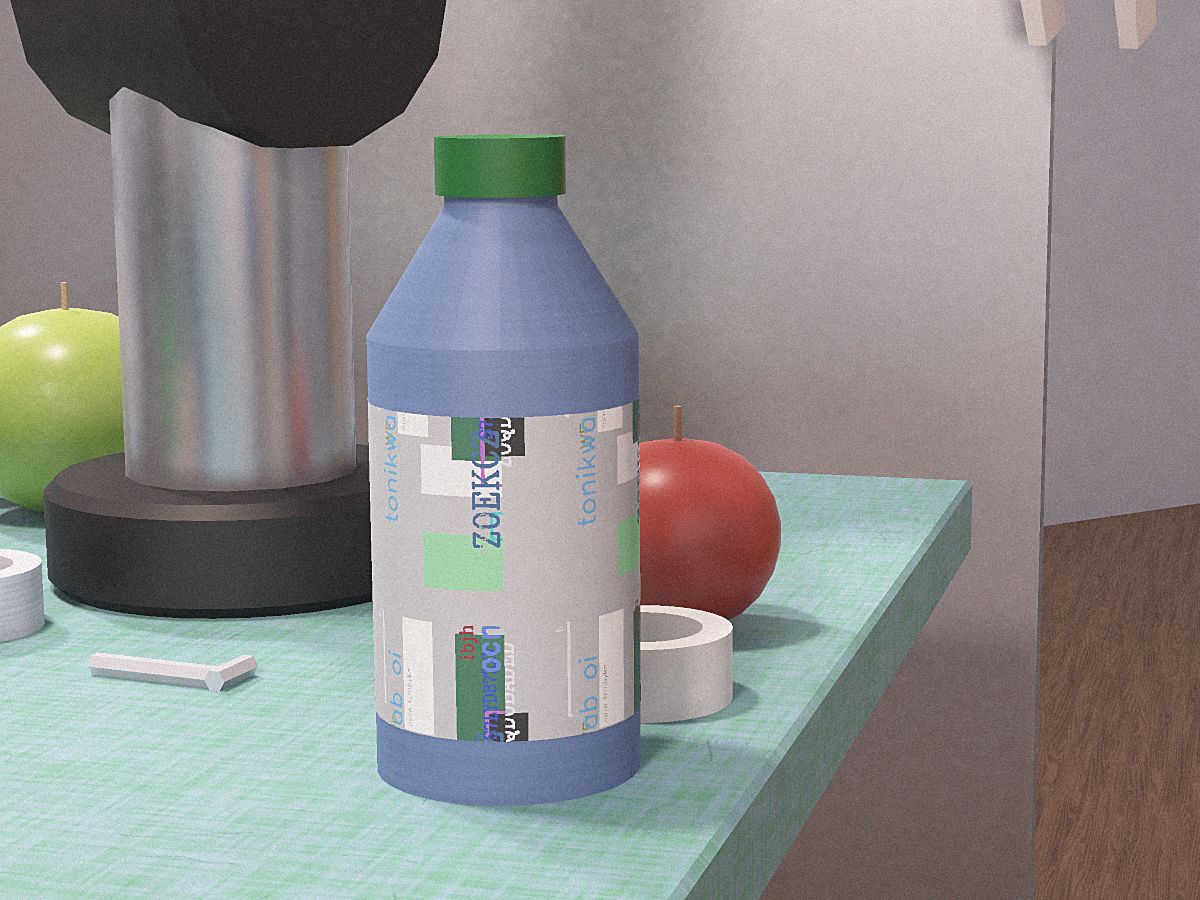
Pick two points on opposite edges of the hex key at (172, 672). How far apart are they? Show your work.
Actual span ≈ 4.6 cm
Edges: (90, 671), (254, 673)
Apparent span = √((254 − 90)² + (673 − 671)²) = 164 px
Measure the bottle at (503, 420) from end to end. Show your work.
Actual span ≈ 15.0 cm
Edges: (500, 134), (509, 805)
Apparent span = √((509 − 500)² + (805 − 134)²) = 671 px
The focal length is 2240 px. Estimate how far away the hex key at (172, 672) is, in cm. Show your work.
Distance = focal length × actual span ÷ apparent span = 2240 × 4.6 ÷ 164 = 62.8 cm
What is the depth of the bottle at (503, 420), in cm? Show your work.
Distance = focal length × actual span ÷ apparent span = 2240 × 15.0 ÷ 671 = 50.1 cm
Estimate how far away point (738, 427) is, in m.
1.117
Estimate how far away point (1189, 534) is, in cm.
432.2
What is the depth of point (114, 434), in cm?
80.8
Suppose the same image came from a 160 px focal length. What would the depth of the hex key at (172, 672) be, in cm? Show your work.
Distance = focal length × actual span ÷ apparent span = 160 × 4.6 ÷ 164 = 4.5 cm
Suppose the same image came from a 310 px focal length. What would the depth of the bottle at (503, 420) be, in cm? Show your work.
Distance = focal length × actual span ÷ apparent span = 310 × 15.0 ÷ 671 = 6.9 cm
